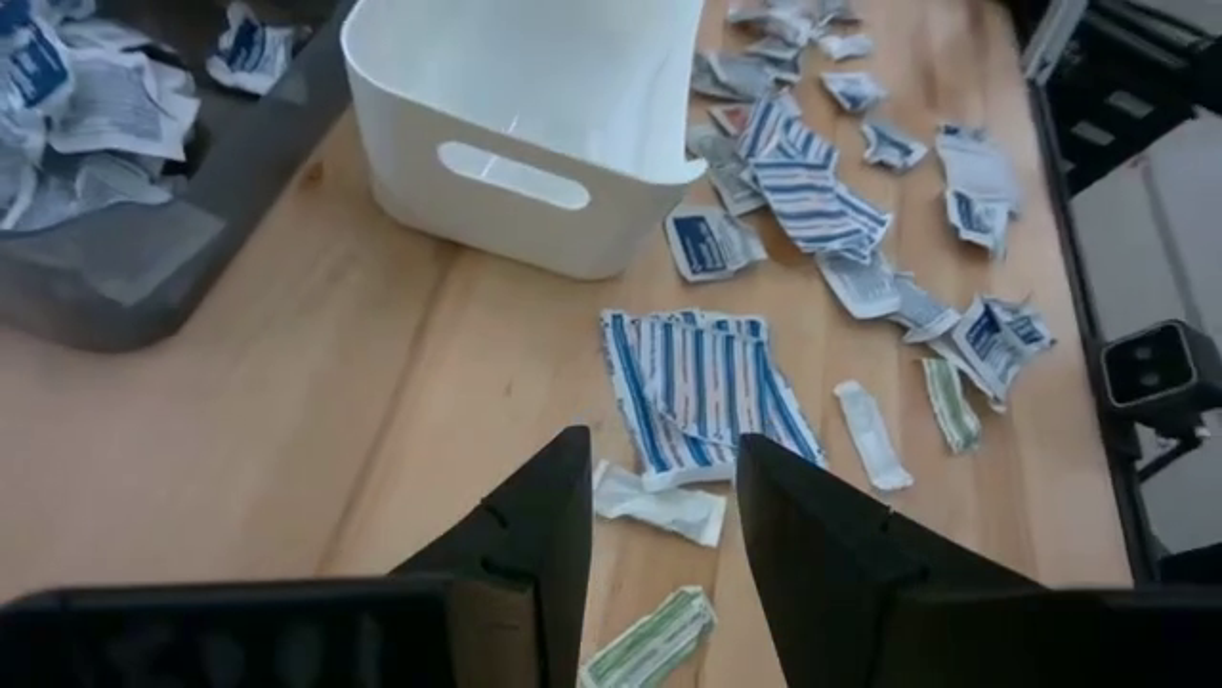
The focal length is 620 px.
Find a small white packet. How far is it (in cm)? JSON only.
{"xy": [659, 503], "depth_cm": 25.2}
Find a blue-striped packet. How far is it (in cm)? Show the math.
Position in the image: (697, 392)
Edge pixels: (698, 312), (725, 478)
Span in pixels = sqrt((725 - 698)^2 + (478 - 312)^2) = 168 px
Physical span ≈ 8.1 cm
Distance = focal length * physical span / span in pixels = 620 * 8.1 / 168 = 29.9 cm
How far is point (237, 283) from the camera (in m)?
0.239
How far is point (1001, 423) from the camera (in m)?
0.340
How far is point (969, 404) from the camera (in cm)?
33.7
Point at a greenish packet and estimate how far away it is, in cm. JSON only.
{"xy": [650, 641], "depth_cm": 23.1}
